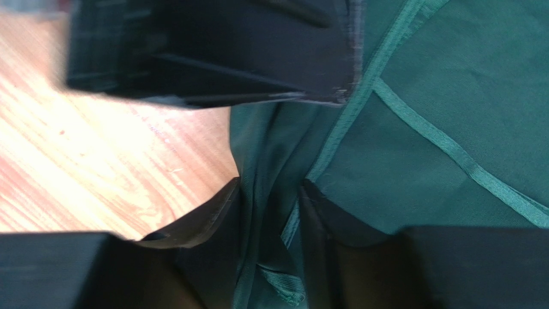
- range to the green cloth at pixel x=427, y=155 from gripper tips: 9.4 cm
